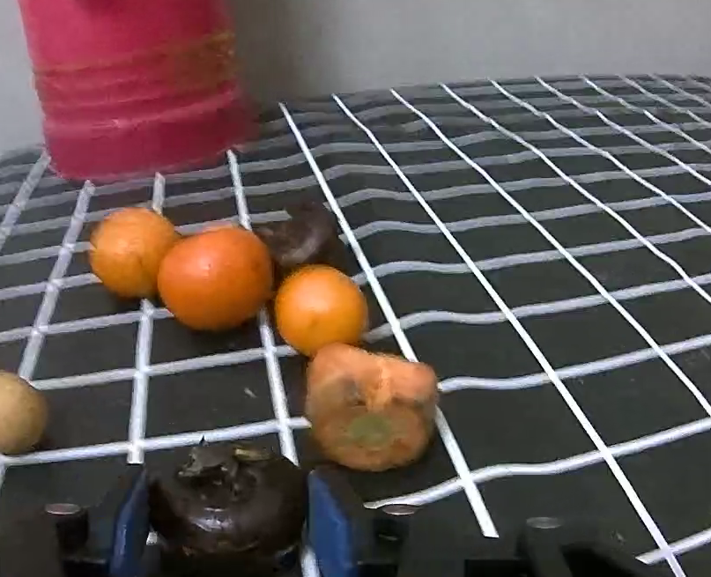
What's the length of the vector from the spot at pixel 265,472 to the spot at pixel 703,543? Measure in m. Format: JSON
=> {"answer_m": 0.118}
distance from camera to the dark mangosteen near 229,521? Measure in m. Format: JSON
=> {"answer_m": 0.121}
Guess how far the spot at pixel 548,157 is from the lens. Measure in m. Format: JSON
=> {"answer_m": 0.390}
